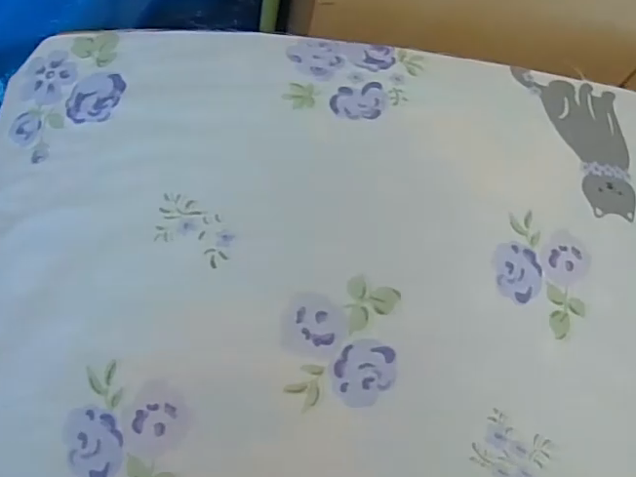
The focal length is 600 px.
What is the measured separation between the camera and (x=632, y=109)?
14.43 inches

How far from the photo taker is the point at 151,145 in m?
0.305

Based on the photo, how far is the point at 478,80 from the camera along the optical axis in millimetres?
352

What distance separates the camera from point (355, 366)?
280mm

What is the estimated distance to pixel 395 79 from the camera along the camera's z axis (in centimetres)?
34.3

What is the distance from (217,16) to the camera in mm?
632

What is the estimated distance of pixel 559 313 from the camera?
0.996ft

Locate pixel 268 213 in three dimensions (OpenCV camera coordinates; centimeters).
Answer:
(-2.5, -1.3, 30.1)

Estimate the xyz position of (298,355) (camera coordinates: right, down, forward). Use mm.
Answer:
(-10, 54, 279)

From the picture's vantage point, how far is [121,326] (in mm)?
271

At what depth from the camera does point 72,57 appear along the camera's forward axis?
12.55 inches

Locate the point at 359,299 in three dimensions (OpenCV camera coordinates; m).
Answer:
(0.020, 0.030, 0.290)
